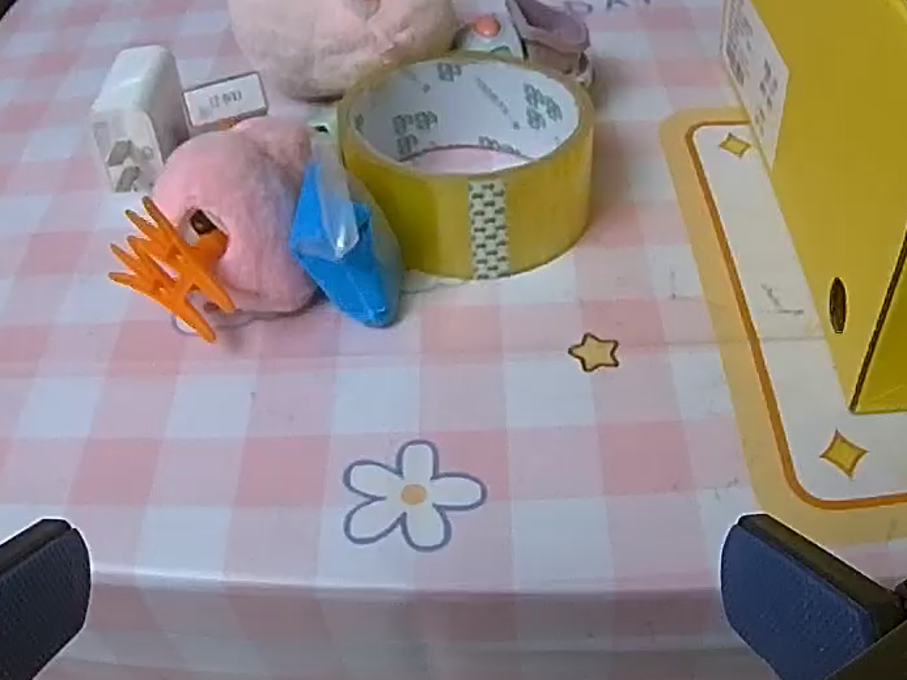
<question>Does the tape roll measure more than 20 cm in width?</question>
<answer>no</answer>
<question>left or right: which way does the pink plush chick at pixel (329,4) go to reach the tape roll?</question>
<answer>right</answer>
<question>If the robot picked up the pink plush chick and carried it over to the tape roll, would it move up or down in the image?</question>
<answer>down</answer>
